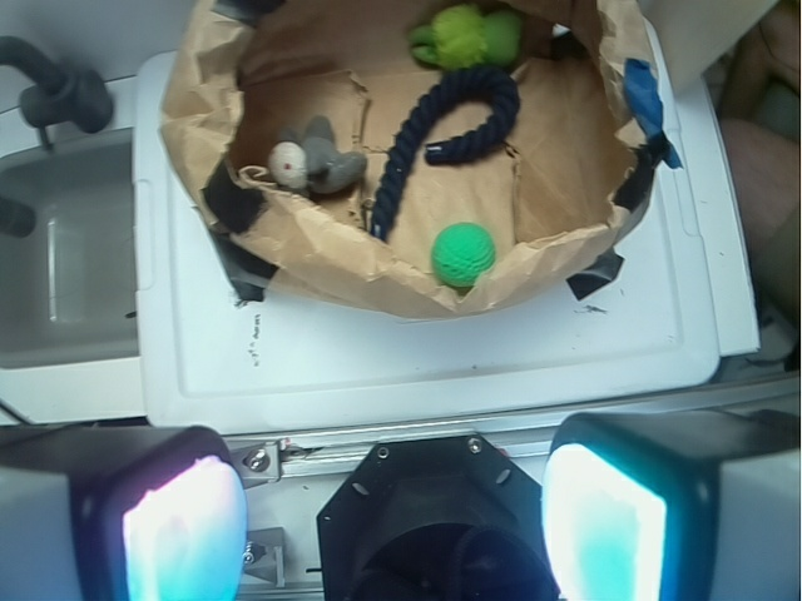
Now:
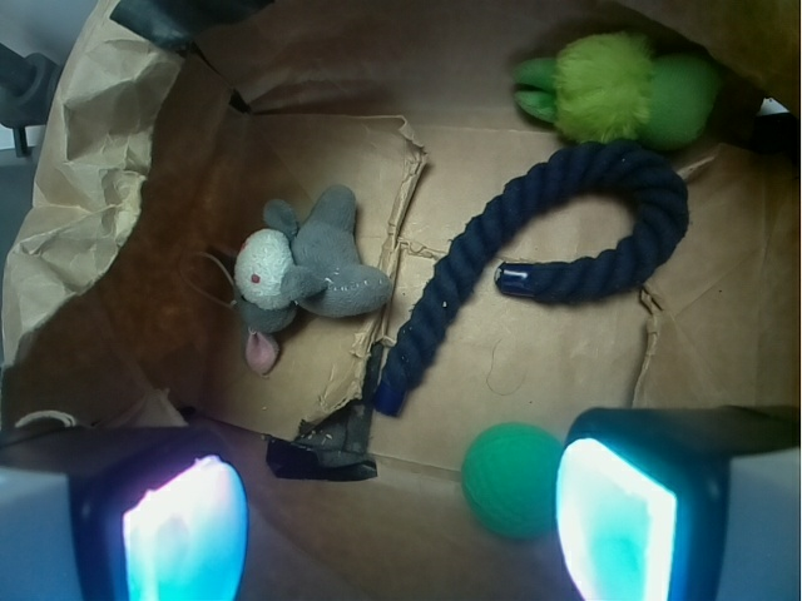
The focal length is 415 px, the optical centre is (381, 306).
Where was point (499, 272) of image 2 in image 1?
[425, 150]
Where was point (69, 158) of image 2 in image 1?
[201, 83]
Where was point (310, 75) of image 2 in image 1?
[282, 55]
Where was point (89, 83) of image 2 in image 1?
[207, 43]
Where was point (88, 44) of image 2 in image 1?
[202, 24]
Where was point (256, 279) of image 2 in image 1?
[288, 167]
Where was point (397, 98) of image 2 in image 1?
[340, 63]
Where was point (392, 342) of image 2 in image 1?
[372, 200]
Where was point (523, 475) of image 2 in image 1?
[463, 243]
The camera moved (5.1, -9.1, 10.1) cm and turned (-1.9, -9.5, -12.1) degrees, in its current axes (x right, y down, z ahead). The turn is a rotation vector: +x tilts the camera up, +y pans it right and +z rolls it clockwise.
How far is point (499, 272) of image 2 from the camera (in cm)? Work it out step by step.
Same point in image 1: (425, 150)
Lens distortion: small
With the camera's turn undone = (425, 150) rotated by (1.9, 9.5, 12.1) degrees = (533, 149)
Parallax in y = 149 − 272 = -123 px
Pixels from centre = 149 − 306 = -157 px
Depth = (focal length × move down − pixels from centre × move ahead) ÷ parallax = (415 × (-9.1) − (-157) × 10.1) ÷ (-123) = (-3776.5 − (-1585.7)) ÷ (-123) = -2190.8 ÷ (-123) = 17.8 cm
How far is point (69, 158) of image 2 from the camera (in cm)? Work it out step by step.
Same point in image 1: (201, 83)
Lens distortion: too large to triangulate
Estimated depth ≈ 10.1 cm
